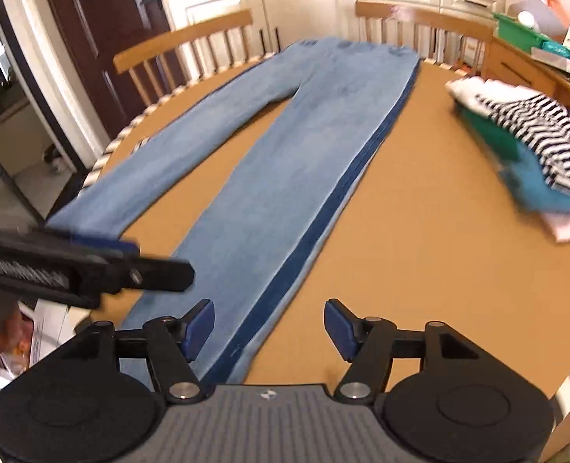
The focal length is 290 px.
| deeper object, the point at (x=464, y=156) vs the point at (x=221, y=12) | The point at (x=221, y=12). |
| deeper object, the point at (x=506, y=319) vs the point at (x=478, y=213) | The point at (x=478, y=213). |
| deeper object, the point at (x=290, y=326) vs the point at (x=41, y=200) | The point at (x=41, y=200). |
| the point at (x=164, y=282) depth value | 158 millimeters. |
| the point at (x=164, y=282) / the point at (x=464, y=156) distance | 438 millimeters. |
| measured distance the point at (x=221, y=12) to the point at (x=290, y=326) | 1353 millimeters. |
